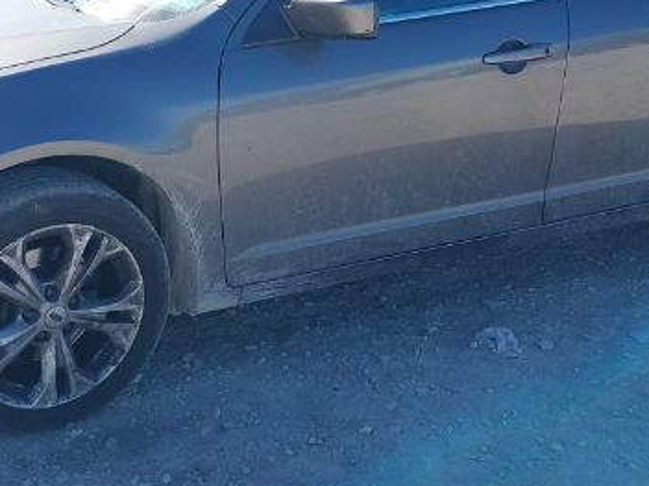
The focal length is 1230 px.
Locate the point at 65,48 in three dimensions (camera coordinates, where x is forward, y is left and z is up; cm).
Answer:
(345, 74, 55)

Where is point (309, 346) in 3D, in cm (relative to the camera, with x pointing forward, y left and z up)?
(421, 5, -35)

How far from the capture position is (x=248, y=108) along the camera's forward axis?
3.61 m

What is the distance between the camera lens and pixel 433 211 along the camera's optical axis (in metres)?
4.12

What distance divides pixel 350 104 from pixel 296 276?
57 centimetres

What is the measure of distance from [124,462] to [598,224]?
2.04 m

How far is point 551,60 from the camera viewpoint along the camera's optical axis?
419cm

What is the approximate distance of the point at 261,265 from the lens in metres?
3.82

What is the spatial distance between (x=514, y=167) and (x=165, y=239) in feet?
4.23

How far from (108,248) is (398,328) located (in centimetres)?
126

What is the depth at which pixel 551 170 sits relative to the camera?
4354 millimetres

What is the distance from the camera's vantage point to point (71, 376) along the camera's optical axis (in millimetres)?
3559

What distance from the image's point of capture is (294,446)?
3628 millimetres

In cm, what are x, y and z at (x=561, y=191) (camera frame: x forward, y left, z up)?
(442, -84, 19)

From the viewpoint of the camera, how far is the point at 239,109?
3.59 m

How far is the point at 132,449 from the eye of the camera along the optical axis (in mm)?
3549
